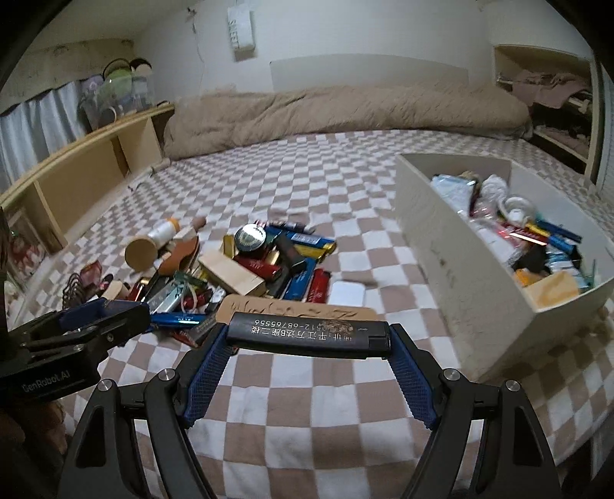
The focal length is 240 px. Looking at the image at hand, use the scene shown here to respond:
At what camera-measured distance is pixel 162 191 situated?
0.647 meters

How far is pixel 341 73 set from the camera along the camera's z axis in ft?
3.044

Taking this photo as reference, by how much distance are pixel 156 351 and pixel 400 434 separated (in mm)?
274

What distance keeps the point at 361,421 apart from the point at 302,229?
0.915ft

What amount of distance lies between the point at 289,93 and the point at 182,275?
1037 mm

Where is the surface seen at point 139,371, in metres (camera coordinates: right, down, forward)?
(-0.202, 0.127, 0.207)

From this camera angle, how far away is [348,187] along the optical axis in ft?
1.574

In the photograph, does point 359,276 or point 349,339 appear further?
point 359,276

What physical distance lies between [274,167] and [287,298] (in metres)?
0.486

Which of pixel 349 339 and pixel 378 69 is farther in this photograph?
pixel 378 69

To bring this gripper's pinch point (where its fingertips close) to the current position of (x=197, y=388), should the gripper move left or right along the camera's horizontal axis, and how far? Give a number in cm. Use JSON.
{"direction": "left", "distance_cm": 3.9}

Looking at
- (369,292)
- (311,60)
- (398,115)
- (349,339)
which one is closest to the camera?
(349,339)

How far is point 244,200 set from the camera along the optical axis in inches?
20.47

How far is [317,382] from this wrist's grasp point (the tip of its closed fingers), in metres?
0.093

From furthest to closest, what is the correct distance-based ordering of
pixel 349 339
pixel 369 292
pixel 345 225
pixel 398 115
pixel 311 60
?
pixel 311 60 > pixel 398 115 > pixel 345 225 > pixel 369 292 > pixel 349 339

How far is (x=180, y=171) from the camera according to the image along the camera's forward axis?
0.782 meters

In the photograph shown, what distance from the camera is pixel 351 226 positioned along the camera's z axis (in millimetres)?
365

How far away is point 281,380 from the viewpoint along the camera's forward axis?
0.648ft

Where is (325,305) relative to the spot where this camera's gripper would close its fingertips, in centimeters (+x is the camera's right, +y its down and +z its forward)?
(1.6, 0.6, 11.5)

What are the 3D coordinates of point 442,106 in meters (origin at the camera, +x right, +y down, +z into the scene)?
(0.573, -0.681, 0.731)

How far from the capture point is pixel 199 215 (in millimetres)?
502

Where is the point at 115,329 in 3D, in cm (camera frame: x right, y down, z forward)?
(-11.1, 3.8, 9.9)

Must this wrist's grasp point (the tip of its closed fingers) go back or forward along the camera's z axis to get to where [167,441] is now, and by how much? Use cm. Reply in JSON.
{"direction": "back", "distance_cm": 8.9}

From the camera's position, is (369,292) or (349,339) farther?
(369,292)

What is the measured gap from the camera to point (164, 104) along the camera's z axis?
867 mm

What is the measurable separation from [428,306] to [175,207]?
62.0cm

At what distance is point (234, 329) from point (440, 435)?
94 mm
